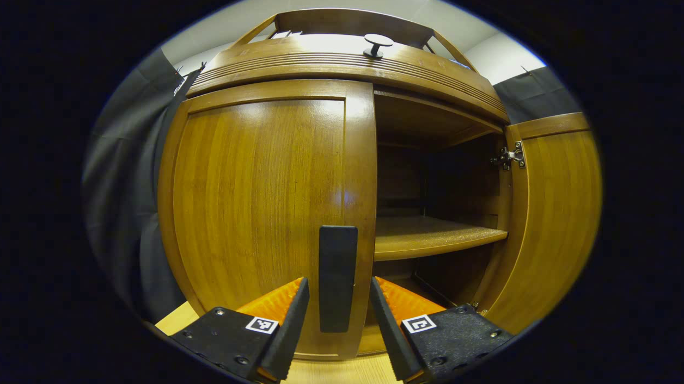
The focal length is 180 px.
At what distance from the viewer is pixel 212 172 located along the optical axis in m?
0.150

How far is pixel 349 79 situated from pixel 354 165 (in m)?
0.124

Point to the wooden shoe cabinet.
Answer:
(341, 61)

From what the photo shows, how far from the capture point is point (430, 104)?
0.186 m

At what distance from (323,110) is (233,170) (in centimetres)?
11.7

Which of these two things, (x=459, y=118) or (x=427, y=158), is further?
(x=427, y=158)

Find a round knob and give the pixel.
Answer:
[377, 44]

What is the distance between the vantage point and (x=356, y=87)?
0.541 ft

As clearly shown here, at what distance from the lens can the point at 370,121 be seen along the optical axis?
0.169 metres

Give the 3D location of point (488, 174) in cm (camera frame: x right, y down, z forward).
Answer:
(29.1, -4.2, 25.5)

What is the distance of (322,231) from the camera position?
0.435 feet

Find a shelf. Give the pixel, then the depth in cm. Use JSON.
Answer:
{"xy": [434, 238], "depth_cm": 23.2}

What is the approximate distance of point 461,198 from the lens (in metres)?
0.347

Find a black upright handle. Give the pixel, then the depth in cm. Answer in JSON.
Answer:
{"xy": [337, 252], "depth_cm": 13.3}

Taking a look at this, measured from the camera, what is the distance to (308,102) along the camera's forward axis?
0.161 m

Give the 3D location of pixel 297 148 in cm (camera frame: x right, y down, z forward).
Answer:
(-4.3, -4.8, 16.2)

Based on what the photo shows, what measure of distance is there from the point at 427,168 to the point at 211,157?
553 millimetres

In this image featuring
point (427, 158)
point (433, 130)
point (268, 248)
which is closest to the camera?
point (268, 248)

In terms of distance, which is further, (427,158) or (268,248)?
(427,158)

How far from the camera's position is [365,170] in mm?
171

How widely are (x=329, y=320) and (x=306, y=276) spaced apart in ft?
0.201
